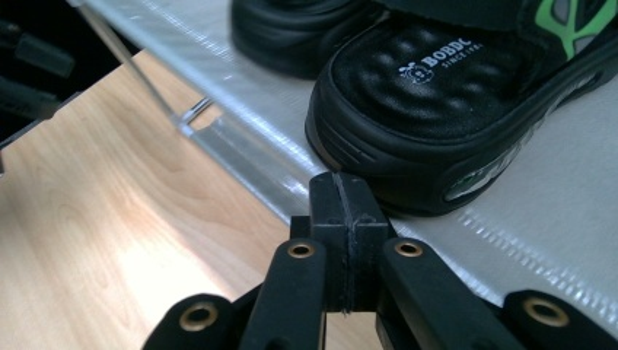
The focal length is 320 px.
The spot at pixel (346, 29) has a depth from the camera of 14.0 cm.
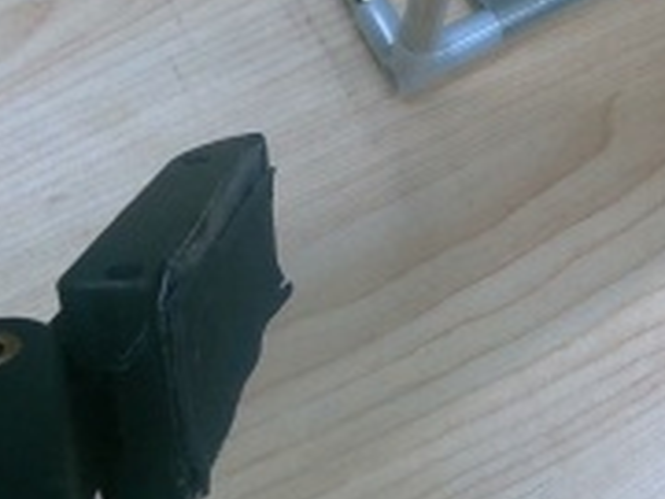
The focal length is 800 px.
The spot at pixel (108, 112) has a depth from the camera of 22.5 cm.
